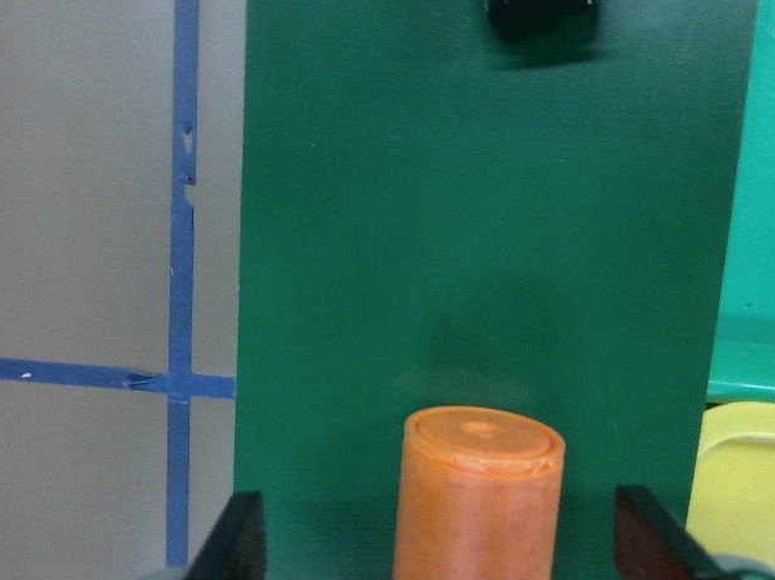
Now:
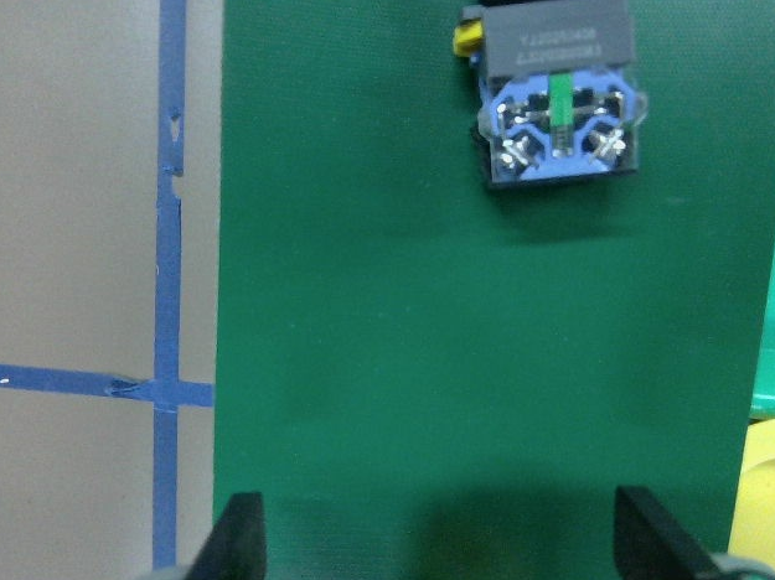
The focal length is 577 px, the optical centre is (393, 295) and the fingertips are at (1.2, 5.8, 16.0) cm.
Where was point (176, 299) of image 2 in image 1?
[189, 298]
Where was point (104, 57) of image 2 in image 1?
[121, 75]
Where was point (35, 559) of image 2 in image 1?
[53, 546]
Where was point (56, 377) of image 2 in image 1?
[75, 371]
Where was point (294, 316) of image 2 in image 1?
[313, 300]
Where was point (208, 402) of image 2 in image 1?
[221, 394]
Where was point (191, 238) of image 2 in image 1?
[204, 242]
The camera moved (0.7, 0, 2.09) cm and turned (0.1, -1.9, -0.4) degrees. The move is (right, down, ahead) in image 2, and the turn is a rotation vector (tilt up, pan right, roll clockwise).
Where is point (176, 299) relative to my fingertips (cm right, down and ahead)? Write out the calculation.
Match in image 1: (189, 298)
Lens distortion: small
Corrected for the turn = (189, 298) rotated by (-0.1, 1.9, 0.4) degrees = (210, 298)
Parallax in x = 210 - 176 = 34 px
Pixels from centre = 210 - 393 = -183 px
Depth = (focal length × move right - pixels from centre × move ahead) / parallax = (577 × 0.7 - (-183) × 2.09) / 34 = (403.9 - (-382.47)) / 34 = 786.37 / 34 = 23.1 cm
Right of the camera = (x - centre x) × depth / focal length = (176 - 393) × 23.1 / 577 = -8.7 cm
Down from the camera = (y - centre y) × depth / focal length = (299 - 295) × 23.1 / 577 = 0.2 cm
Offset = (right, down, depth) - fingertips = (-8.7, 0.2, 23.1) - (1.2, 5.8, 16.0) = (-9.9, -5.6, 7.1) cm
Between the fingers? no
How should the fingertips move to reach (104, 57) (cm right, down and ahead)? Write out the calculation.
Match in image 1: (121, 75)
Lens distortion: small
Corrected for the turn = (121, 75) rotated by (-0.1, 1.9, 0.4) degrees = (146, 78)
Parallax in x = 146 - 104 = 42 px
Pixels from centre = 146 - 393 = -247 px
Depth = (focal length × move right - pixels from centre × move ahead) / parallax = (577 × 0.7 - (-247) × 2.09) / 42 = (403.9 - (-516.23)) / 42 = 920.13 / 42 = 21.9 cm
Right of the camera = (x - centre x) × depth / focal length = (104 - 393) × 21.9 / 577 = -11.0 cm
Down from the camera = (y - centre y) × depth / focal length = (57 - 295) × 21.9 / 577 = -9.0 cm
Offset = (right, down, depth) - fingertips = (-11.0, -9.0, 21.9) - (1.2, 5.8, 16.0) = (-12.2, -14.8, 5.9) cm
Between the fingers? no
